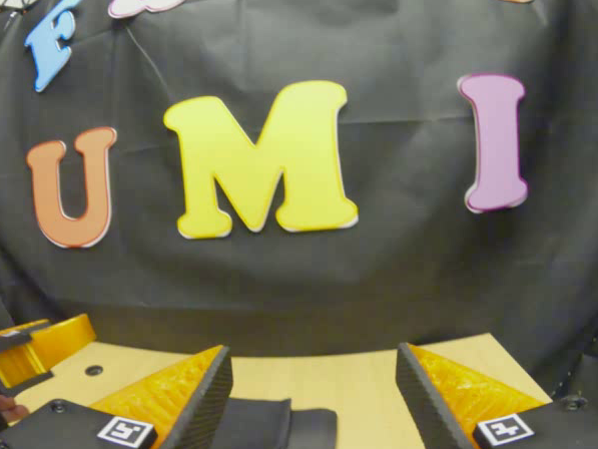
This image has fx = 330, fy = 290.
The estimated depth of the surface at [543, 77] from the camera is 54 centimeters.
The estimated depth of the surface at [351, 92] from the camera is 60 centimeters.
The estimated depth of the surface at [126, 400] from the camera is 9 centimeters.
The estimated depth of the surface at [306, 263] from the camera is 65 centimeters.
